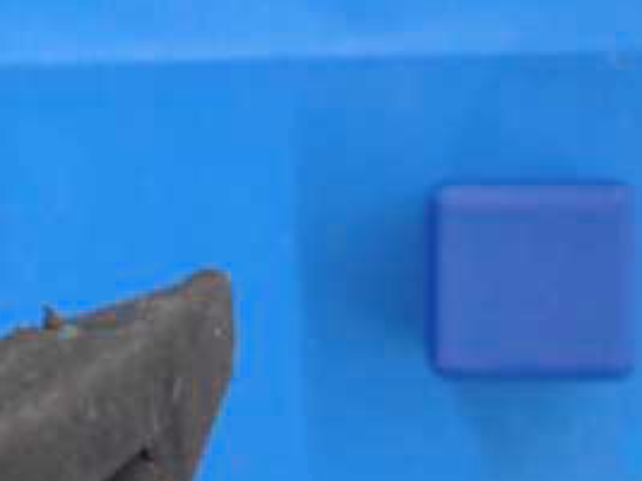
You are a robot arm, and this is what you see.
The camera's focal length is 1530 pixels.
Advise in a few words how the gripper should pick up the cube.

Grip it by two opposite sides.

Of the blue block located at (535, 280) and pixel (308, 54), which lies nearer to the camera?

The blue block located at (535, 280)

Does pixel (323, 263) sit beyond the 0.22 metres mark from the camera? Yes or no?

Yes

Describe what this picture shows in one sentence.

A dark blue cube sits on a bright blue surface at the right, with a worn, dark grey gripper finger reaching in from the lower left.

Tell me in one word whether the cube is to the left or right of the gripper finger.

Right

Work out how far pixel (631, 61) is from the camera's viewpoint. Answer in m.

About 0.331 metres

